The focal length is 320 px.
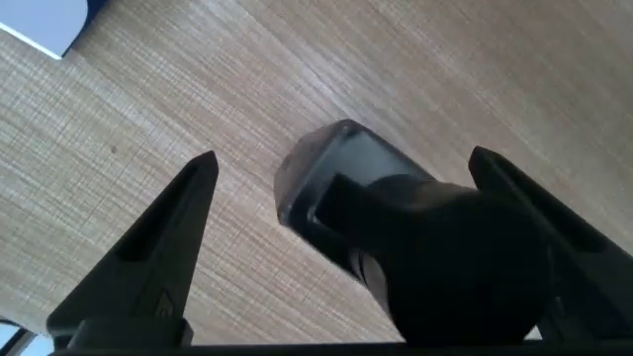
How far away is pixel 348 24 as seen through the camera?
17.2 cm

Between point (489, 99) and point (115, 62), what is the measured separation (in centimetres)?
20.1

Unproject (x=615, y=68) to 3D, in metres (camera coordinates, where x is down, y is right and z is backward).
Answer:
(-0.067, 0.191, -0.206)

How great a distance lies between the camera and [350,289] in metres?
0.187

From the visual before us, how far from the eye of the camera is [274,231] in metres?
0.175

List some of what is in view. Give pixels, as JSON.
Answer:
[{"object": "small dark bottle", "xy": [397, 218]}]

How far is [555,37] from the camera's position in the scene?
0.196 metres

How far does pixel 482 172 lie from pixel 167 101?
0.143m

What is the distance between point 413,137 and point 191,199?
13.1cm

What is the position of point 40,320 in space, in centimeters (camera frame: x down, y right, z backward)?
(7.3, -13.8, -15.9)

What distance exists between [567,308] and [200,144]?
153 mm

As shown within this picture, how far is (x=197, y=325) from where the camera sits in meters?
0.174

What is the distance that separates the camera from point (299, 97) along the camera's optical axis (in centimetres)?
17.0

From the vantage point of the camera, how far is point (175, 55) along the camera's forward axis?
0.516 ft

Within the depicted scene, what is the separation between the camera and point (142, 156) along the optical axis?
15.9 cm

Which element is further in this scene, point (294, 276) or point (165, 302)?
point (294, 276)

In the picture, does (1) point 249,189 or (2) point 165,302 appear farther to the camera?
(1) point 249,189
